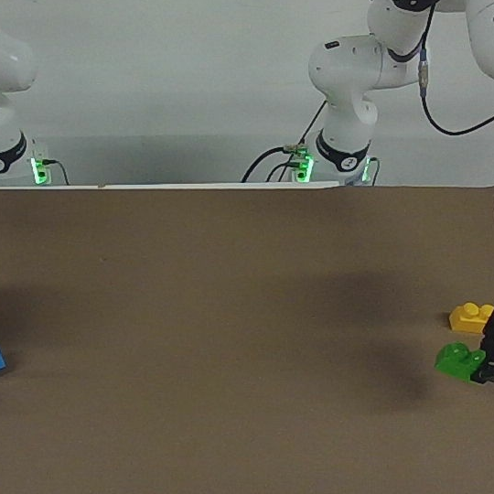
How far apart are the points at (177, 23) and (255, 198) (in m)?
0.676
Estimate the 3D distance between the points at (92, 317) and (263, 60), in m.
1.073
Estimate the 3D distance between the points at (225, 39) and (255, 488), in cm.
128.8
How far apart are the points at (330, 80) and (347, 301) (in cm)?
44.6
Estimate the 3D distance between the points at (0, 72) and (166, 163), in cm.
97.2
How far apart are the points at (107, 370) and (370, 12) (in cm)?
80.8
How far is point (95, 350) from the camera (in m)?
1.008
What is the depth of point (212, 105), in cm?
181.3
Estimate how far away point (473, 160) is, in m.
2.046
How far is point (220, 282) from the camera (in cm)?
110.1
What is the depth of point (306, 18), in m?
1.591
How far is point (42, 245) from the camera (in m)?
1.145
